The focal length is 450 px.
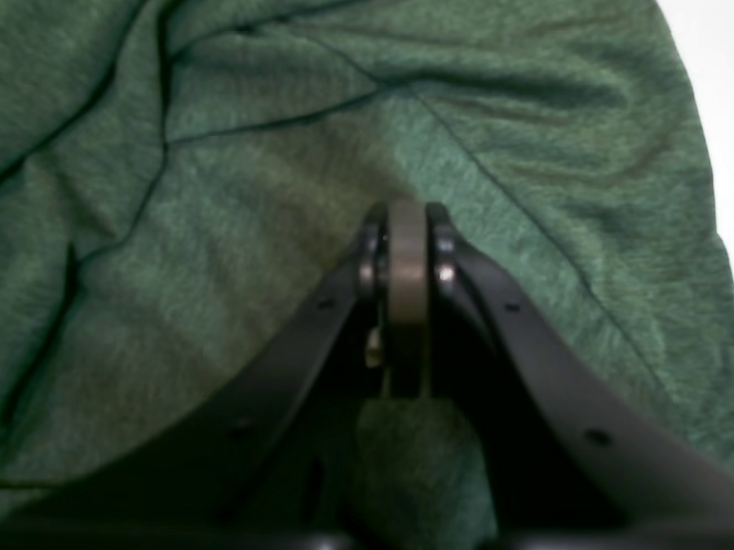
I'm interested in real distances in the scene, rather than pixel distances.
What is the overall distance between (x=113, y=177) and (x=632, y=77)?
0.500 feet

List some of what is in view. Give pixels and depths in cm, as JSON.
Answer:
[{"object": "cloth", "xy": [139, 224], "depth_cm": 13.7}]

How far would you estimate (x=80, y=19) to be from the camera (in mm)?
137

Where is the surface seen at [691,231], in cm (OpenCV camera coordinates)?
(9.4, -1.2, 11.9)

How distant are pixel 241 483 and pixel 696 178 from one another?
0.450ft

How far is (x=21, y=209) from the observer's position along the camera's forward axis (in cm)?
13.8

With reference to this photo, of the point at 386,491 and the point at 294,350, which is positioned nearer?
the point at 294,350

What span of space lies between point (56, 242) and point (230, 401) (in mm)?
100

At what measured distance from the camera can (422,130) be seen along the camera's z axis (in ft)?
0.424

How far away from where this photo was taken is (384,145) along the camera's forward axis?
13.0 centimetres

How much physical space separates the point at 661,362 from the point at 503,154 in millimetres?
75

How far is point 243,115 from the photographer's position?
133 millimetres

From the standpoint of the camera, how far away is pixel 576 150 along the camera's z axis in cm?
12.4

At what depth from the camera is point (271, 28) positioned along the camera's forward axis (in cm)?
13.8

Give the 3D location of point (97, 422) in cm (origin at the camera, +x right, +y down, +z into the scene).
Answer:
(-7.5, 4.2, 13.6)

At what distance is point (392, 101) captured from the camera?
0.427ft
